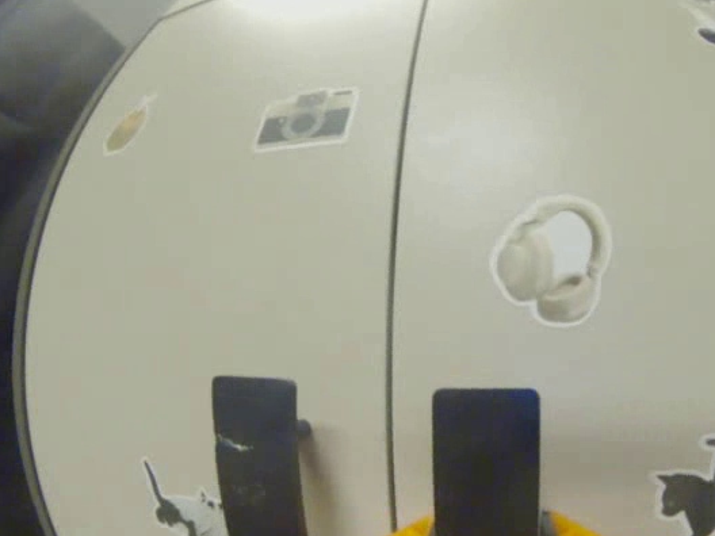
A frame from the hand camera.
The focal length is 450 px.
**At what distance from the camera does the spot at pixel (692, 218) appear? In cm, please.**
13.1

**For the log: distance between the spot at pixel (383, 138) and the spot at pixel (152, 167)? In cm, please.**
13.4

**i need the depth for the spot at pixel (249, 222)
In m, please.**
0.188

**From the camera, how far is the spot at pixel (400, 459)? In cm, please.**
14.2

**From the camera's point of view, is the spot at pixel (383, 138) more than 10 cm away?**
yes

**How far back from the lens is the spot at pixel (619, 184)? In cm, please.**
14.5

